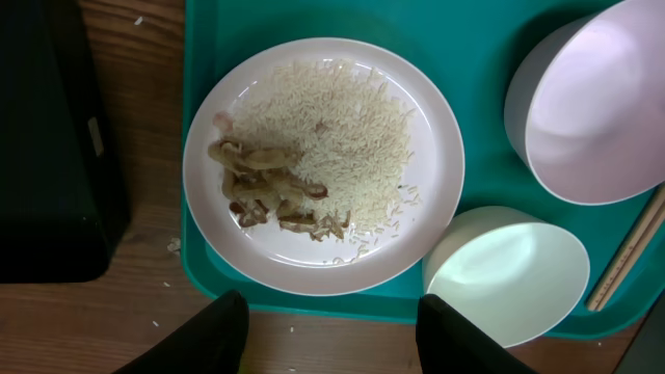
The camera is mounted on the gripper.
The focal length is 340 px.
### Sideways and up-down adjustment to point the claw at the teal tray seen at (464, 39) (inches)? Tell me briefly.
The offset is 3.3 inches right and 2.5 inches up.

### which way in the cam pic up or down so the jaws face the rice seen at (317, 110)
Tell me briefly.
That's a move up.

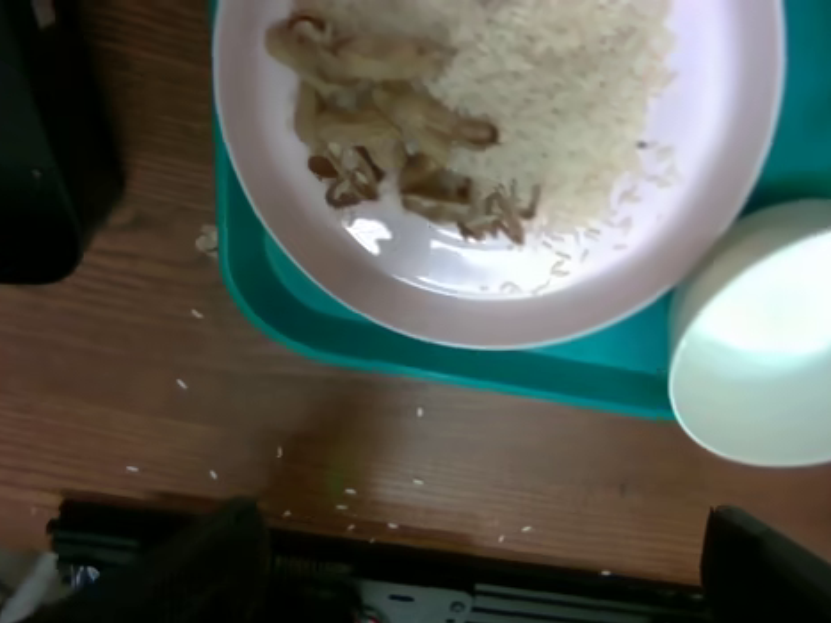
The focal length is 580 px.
### Sideways and up-down adjustment to point the claw at the rice (inches)? Tell me briefly.
The offset is 0.9 inches right and 2.5 inches up.

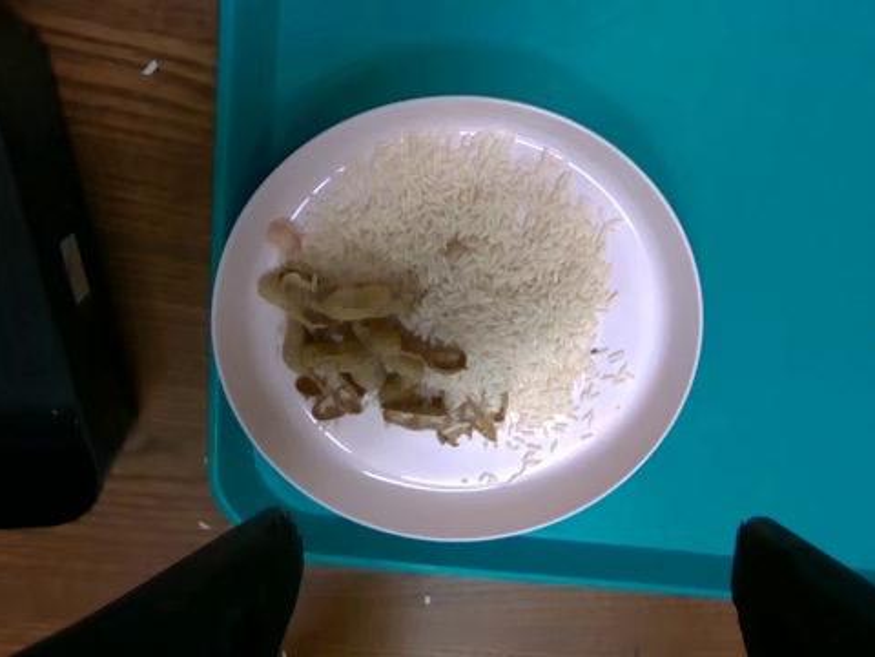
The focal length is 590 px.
### Sideways and up-down adjustment to point the claw at the rice seen at (451, 219) (inches)? Tell me briefly.
The offset is 1.0 inches left and 0.5 inches up.

